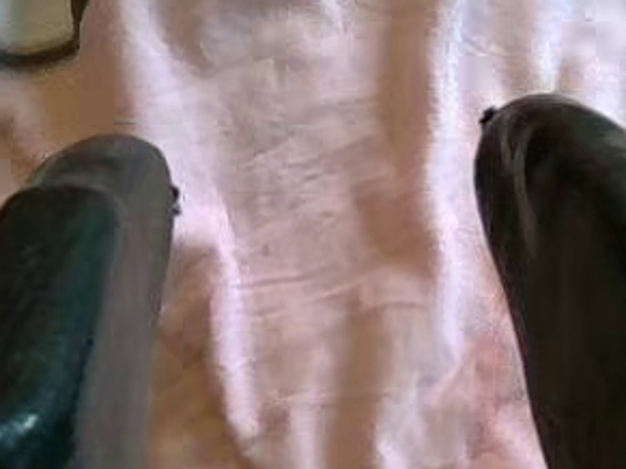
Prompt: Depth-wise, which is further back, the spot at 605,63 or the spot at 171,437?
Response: The spot at 605,63.

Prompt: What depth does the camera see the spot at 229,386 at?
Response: 29.0 centimeters.

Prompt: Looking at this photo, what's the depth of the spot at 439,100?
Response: 33.0 centimeters.

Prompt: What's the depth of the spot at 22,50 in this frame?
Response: 33.3 centimeters.

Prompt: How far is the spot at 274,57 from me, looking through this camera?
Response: 33.1 centimeters.

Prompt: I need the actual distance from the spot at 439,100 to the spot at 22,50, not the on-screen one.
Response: 16.0 centimeters.

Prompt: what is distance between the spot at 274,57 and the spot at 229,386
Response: 12.6 centimeters.

